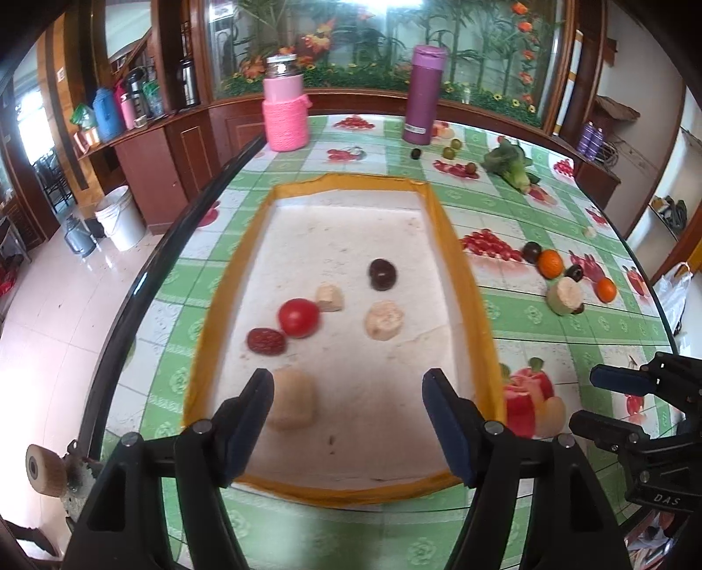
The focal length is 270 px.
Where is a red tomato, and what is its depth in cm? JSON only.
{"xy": [298, 315], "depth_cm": 19.5}
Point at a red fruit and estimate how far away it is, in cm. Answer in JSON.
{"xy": [262, 341], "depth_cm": 18.7}
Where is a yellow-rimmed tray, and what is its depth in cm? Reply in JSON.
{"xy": [371, 446], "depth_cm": 15.7}
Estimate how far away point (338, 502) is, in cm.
10.6
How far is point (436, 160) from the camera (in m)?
0.423
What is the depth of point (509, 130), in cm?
95.3
